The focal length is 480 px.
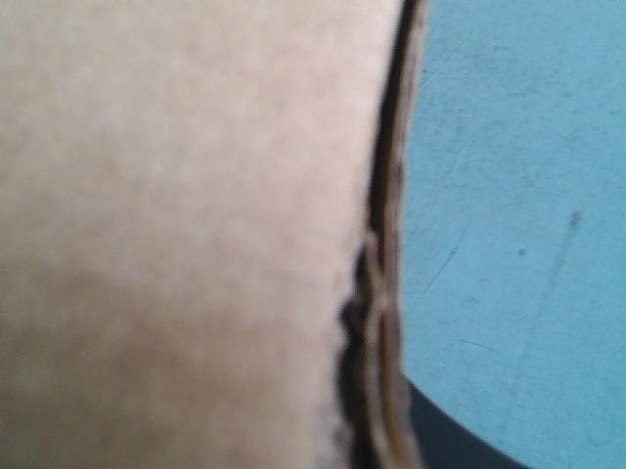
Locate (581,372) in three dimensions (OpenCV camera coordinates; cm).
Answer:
(13.6, 8.1, 24.7)

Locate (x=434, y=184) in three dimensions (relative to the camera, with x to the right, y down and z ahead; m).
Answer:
(0.067, -0.015, 0.264)

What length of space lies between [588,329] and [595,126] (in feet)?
0.388

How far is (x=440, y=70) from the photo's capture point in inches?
11.12

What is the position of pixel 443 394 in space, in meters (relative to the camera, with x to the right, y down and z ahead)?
(0.063, 0.088, 0.235)

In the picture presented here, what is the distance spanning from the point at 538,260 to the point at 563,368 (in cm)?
5.5

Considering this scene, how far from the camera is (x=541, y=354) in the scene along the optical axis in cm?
24.6

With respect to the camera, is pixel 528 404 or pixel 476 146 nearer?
pixel 528 404

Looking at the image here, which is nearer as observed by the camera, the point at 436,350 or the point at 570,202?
the point at 436,350

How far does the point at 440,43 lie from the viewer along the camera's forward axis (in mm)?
287

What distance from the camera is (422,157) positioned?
267 millimetres

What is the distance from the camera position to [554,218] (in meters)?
0.267

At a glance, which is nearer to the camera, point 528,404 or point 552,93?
point 528,404

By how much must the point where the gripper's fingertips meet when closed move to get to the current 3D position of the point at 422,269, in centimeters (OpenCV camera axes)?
(5.5, -0.2, 12.8)

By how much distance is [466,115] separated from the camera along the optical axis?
27.7cm

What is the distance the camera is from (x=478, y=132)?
0.275 m

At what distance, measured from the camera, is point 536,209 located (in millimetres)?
267

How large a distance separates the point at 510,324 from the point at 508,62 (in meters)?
0.154

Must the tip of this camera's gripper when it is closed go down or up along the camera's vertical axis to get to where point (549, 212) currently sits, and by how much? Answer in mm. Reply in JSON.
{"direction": "up", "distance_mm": 32}

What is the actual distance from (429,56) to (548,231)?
0.120 meters

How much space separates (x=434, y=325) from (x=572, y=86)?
16.9 centimetres

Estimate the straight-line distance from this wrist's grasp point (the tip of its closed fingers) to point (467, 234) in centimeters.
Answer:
16.0

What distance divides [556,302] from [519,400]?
54mm

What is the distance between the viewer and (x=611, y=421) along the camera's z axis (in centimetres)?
24.2
